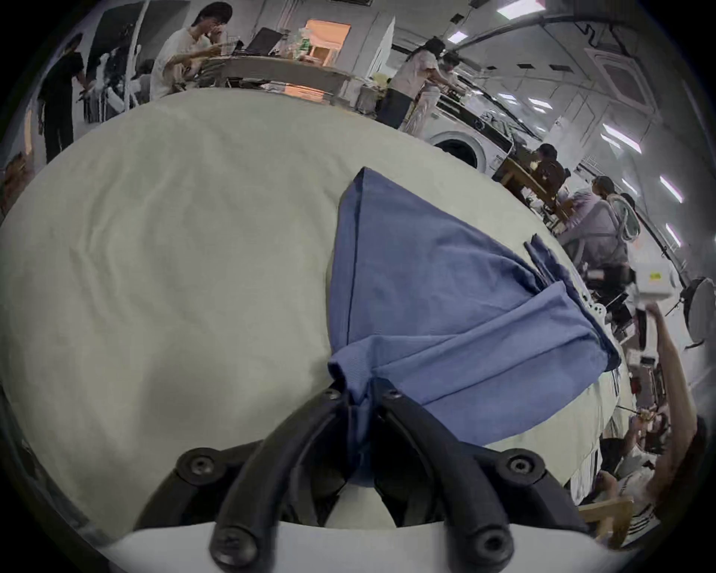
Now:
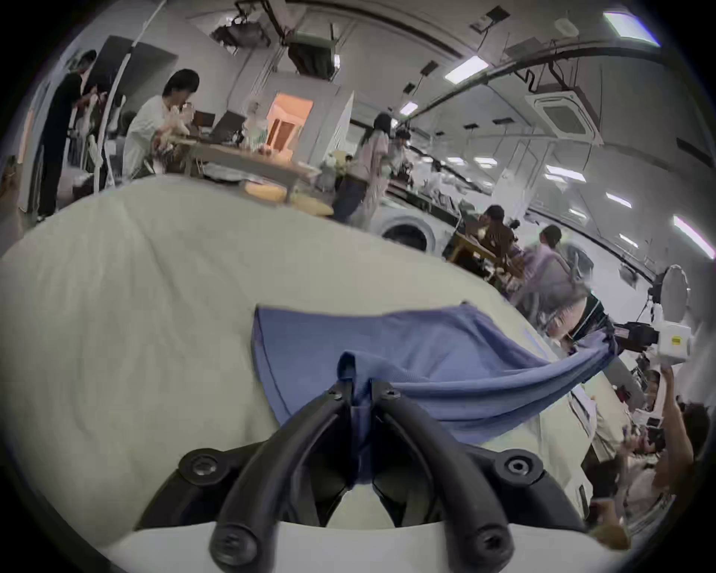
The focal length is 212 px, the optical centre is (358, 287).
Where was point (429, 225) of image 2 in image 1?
[480, 145]
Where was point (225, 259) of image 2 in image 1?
[277, 122]
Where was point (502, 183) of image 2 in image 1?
[556, 130]
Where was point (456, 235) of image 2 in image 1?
[508, 161]
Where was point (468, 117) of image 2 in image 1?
[523, 56]
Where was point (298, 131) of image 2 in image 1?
[335, 55]
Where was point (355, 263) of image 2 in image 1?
[411, 149]
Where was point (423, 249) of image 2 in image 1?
[474, 167]
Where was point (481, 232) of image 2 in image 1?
[533, 164]
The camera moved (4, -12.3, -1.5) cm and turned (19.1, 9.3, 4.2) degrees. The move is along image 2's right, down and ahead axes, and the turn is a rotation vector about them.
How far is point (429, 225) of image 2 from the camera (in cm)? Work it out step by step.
Same point in image 1: (480, 145)
Lens distortion: too large to triangulate
Depth ≈ 133.3 cm
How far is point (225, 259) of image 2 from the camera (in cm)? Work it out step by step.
Same point in image 1: (277, 122)
Lens distortion: too large to triangulate
Depth ≈ 35.3 cm
